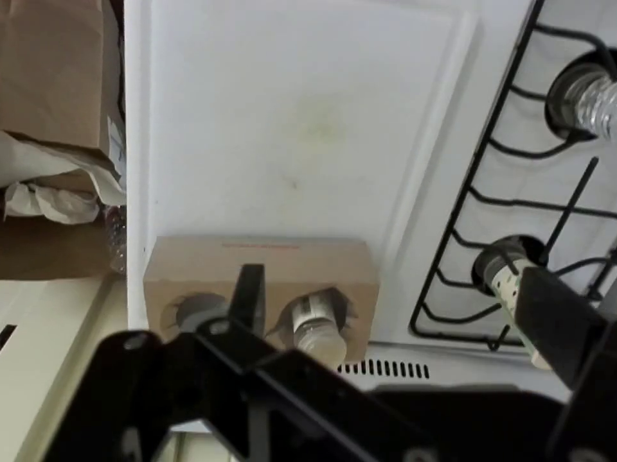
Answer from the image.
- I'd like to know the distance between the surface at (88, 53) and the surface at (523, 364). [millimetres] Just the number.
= 724
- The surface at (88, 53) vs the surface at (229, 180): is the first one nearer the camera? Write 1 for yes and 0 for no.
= 0
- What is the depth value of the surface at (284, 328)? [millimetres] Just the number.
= 465
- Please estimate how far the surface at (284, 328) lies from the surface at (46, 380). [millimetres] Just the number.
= 352
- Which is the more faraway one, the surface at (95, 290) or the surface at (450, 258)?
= surface at (95, 290)
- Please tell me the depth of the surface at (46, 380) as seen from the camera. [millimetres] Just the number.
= 599
